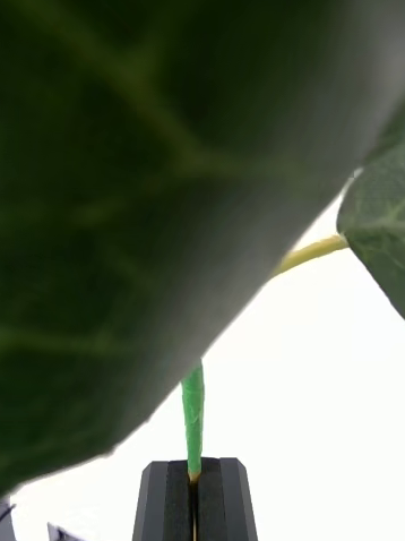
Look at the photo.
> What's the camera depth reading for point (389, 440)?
0.259m
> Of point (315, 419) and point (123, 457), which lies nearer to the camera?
point (315, 419)
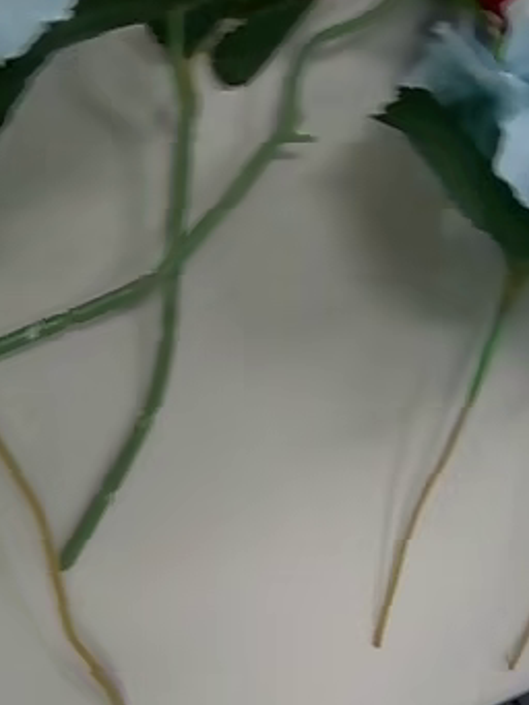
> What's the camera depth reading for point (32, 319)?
0.263m
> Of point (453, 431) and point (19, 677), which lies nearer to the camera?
point (19, 677)
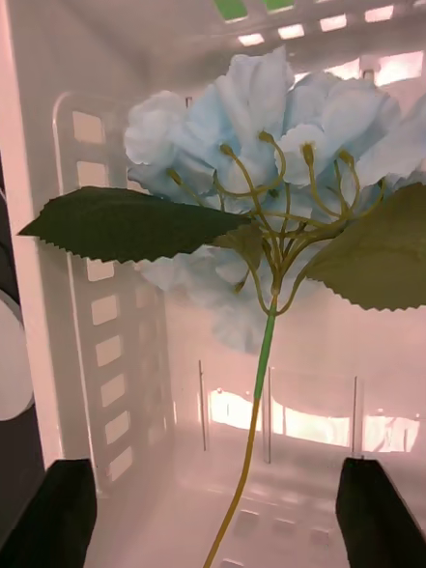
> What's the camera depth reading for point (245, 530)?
0.261m
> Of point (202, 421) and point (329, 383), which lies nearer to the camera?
point (329, 383)
